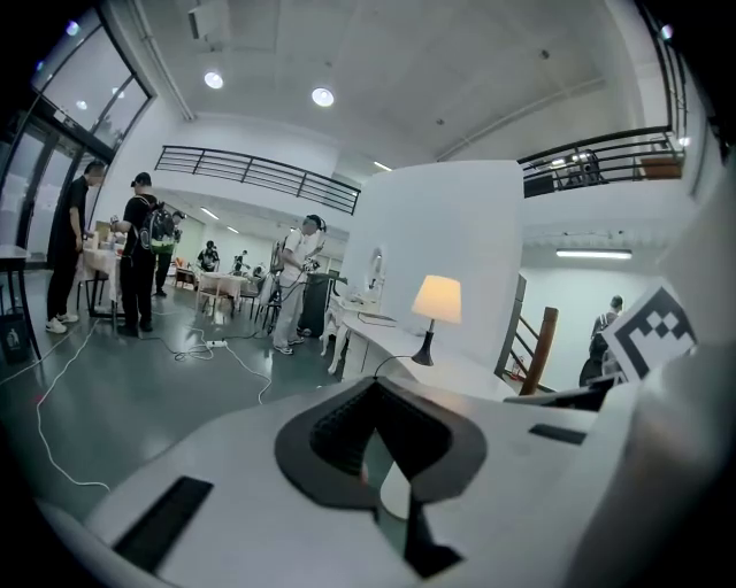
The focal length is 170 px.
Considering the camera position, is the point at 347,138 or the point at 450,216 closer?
the point at 450,216

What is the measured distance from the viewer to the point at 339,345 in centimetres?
181.8

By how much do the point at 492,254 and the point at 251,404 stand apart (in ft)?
6.348

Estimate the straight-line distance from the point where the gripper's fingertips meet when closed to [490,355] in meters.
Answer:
0.988

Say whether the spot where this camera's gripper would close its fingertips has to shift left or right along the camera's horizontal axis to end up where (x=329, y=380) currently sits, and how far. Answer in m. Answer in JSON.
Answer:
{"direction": "left", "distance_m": 0.435}

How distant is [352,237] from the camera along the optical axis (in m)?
3.834

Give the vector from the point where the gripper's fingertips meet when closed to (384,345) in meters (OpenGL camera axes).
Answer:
(0.059, -0.211, -0.733)

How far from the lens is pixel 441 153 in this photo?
4.403 meters

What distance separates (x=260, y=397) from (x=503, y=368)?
1739 millimetres

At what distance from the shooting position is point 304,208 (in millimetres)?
3948

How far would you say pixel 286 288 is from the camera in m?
2.067

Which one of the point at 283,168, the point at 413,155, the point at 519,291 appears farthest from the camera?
the point at 413,155

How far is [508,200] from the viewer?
0.836 metres

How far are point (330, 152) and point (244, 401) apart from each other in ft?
18.624

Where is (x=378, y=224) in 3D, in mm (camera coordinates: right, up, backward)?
(120, 1058, -2593)

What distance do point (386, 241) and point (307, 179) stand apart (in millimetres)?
3335

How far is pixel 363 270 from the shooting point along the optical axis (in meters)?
2.700

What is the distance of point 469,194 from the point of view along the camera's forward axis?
3.682ft

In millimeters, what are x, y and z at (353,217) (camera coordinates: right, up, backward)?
(-459, 1957, -4309)

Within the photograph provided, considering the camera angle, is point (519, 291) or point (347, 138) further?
point (347, 138)

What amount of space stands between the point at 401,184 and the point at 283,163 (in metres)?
3.557

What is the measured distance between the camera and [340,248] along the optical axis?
16.639 feet

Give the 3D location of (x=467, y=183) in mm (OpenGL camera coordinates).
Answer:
(767, 874, -1147)

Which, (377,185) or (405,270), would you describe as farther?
(377,185)

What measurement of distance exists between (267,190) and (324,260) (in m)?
2.496

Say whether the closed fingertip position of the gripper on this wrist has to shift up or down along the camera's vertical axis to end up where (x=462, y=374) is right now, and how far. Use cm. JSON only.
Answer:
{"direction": "down", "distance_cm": 28.9}

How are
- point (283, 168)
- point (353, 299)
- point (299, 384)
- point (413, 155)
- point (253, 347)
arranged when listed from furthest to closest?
point (413, 155)
point (283, 168)
point (353, 299)
point (253, 347)
point (299, 384)
